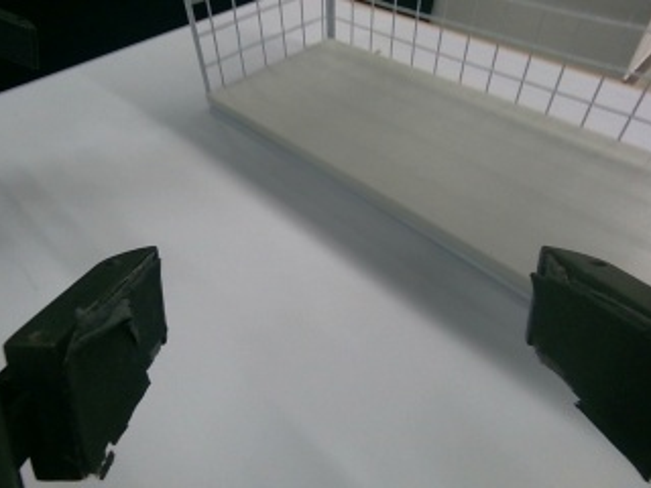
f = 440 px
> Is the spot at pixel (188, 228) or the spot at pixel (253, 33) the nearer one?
the spot at pixel (188, 228)
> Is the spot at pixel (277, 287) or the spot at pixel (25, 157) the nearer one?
the spot at pixel (277, 287)
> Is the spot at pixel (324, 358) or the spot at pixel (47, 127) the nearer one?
the spot at pixel (324, 358)
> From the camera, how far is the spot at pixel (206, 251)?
11 inches
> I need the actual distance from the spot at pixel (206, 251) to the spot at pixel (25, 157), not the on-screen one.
8 inches
